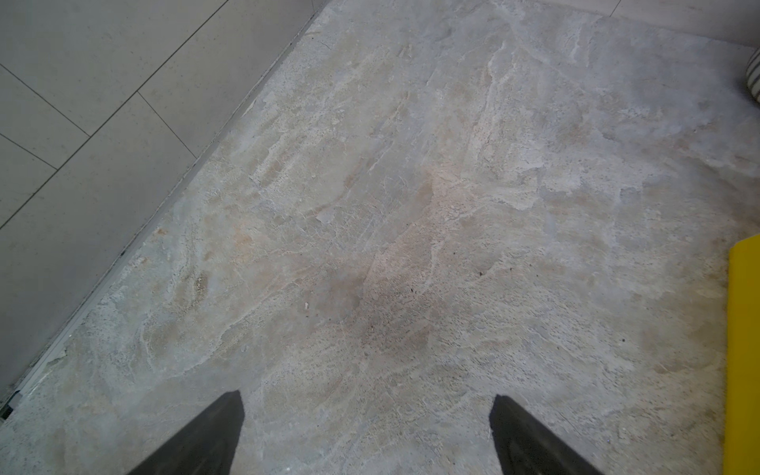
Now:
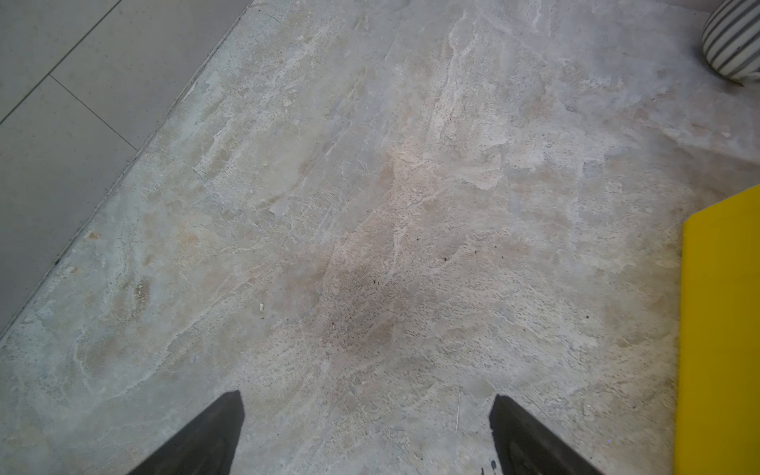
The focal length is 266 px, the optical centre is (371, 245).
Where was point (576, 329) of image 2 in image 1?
[611, 351]
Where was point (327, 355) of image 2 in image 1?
[365, 356]
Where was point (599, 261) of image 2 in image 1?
[636, 286]
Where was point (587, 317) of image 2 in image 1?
[623, 340]
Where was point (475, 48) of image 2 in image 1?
[513, 76]
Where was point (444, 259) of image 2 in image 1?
[480, 273]
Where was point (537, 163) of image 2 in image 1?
[573, 187]
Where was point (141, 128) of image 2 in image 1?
[204, 139]
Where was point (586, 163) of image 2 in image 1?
[623, 189]
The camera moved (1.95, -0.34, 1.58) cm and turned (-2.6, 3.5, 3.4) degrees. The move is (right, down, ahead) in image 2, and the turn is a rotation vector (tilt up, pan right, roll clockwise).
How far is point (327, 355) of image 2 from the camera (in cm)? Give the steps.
In image 1: (365, 356)
Lens distortion: small
With the camera's turn undone = (365, 356) rotated by (2.6, -3.5, -3.4) degrees = (355, 343)
Shift in x = 355 − 327 = 28 px
Pixels from centre = 355 − 371 = -16 px
Depth = (focal length × move right − pixels from centre × move ahead) ÷ shift = (266 × 1.95 − (-16) × 1.58) ÷ 28 = (518.7 − (-25.28)) ÷ 28 = 543.98 ÷ 28 = 19.4 cm
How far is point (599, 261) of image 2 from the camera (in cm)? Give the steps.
In image 1: (636, 286)
Lens distortion: small
With the camera's turn undone = (636, 286) rotated by (2.6, -3.5, -3.4) degrees = (606, 257)
Shift in x = 606 − 599 = 7 px, too small to triangulate
Depth by eye ≈ 20.7 cm
